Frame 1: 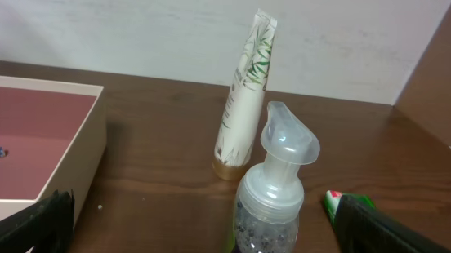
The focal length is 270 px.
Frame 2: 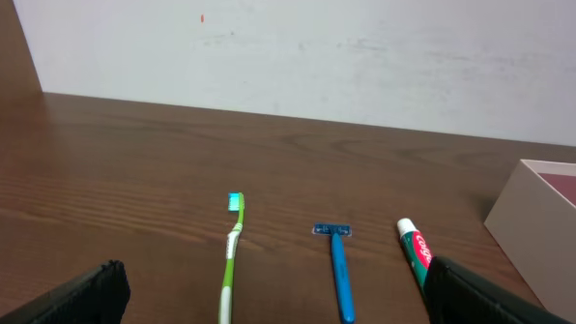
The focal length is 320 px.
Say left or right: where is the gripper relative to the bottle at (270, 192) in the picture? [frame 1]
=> left
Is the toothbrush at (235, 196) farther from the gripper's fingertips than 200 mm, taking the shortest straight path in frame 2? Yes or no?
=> yes
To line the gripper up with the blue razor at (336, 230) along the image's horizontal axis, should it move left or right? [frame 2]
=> right
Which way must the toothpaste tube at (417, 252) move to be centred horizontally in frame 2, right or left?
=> left
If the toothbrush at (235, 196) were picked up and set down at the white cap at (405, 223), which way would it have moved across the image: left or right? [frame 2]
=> right
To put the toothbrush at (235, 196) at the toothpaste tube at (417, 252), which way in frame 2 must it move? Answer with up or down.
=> down
